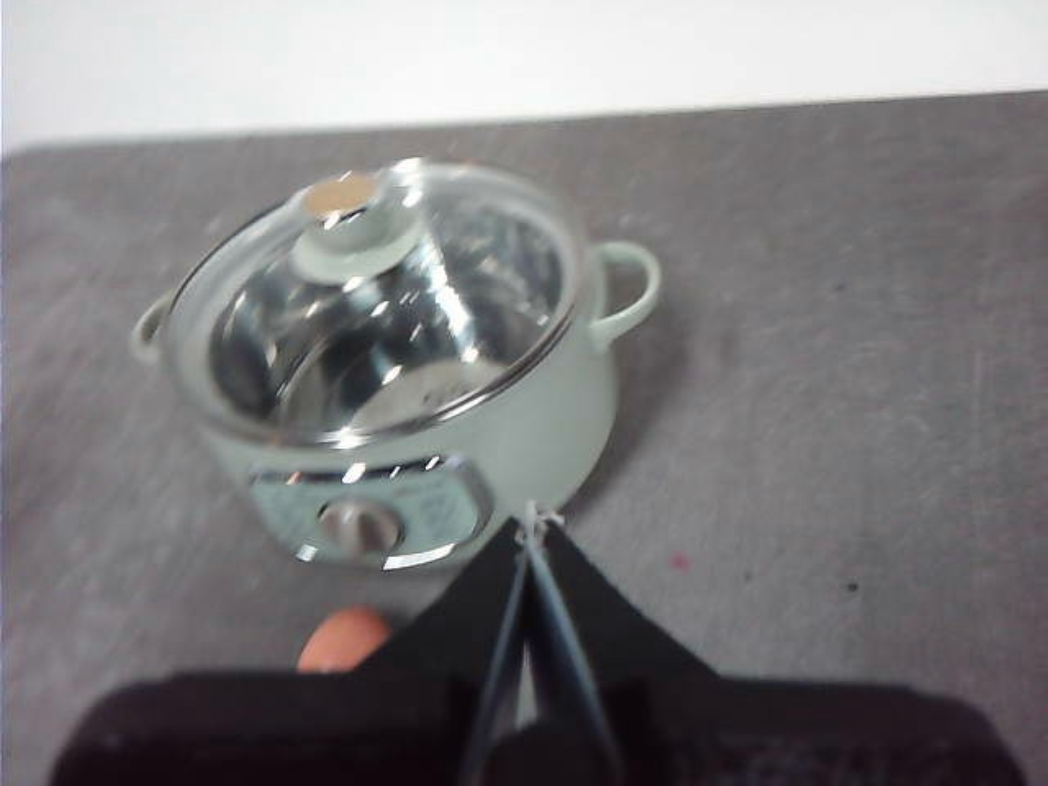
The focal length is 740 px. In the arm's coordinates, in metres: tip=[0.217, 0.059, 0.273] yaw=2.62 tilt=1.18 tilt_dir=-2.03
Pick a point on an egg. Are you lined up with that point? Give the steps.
Egg: at (354, 631)
Where the gripper would land, going straight down: below the image
Offset right in the image ≈ -0.126 m
Offset up in the image ≈ 0.109 m
Image right, in the arm's axes = (cos(yaw), sin(yaw)) = (cos(2.62), sin(2.62)) = (-0.867, 0.498)
Image up, in the arm's axes = (-sin(yaw), cos(yaw)) = (-0.498, -0.867)
Move = offset right · image right + offset up · image up = -0.126 · (-0.867, 0.498) + 0.109 · (-0.498, -0.867) = (0.055, -0.157) m
Goal = tip + move = (0.217, 0.059) + (0.055, -0.157) = (0.272, -0.098) m
Distance to move = √(0.055² + (-0.157)²) = 0.166 m
Lined up (within 0.02 m)? 0.166 ≥ 0.02, so no
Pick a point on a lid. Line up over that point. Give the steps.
Lid: at (387, 298)
Where the gripper would land, going straight down: below the image
Offset right in the image ≈ -0.129 m
Offset up in the image ≈ 0.324 m
Image right, in the arm's axes = (cos(yaw), sin(yaw)) = (cos(2.62), sin(2.62)) = (-0.867, 0.498)
Image up, in the arm's axes = (-sin(yaw), cos(yaw)) = (-0.498, -0.867)
Move = offset right · image right + offset up · image up = -0.129 · (-0.867, 0.498) + 0.324 · (-0.498, -0.867) = (-0.050, -0.345) m
Goal = tip + move = (0.217, 0.059) + (-0.050, -0.345) = (0.167, -0.286) m
Distance to move = √((-0.050)² + (-0.345)²) = 0.349 m
Lined up before the move (within 0.02 m)? 0.349 ≥ 0.02, so no
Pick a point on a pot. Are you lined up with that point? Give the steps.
Pot: at (387, 356)
Where the gripper would land, going straight down: below the image
Offset right in the image ≈ -0.139 m
Offset up in the image ≈ 0.314 m
Image right, in the arm's axes = (cos(yaw), sin(yaw)) = (cos(2.62), sin(2.62)) = (-0.867, 0.498)
Image up, in the arm's axes = (-sin(yaw), cos(yaw)) = (-0.498, -0.867)
Move = offset right · image right + offset up · image up = -0.139 · (-0.867, 0.498) + 0.314 · (-0.498, -0.867) = (-0.036, -0.341) m
Goal = tip + move = (0.217, 0.059) + (-0.036, -0.341) = (0.181, -0.282) m
Distance to move = √((-0.036)² + (-0.341)²) = 0.343 m
Lined up (within 0.02 m)? 0.343 ≥ 0.02, so no
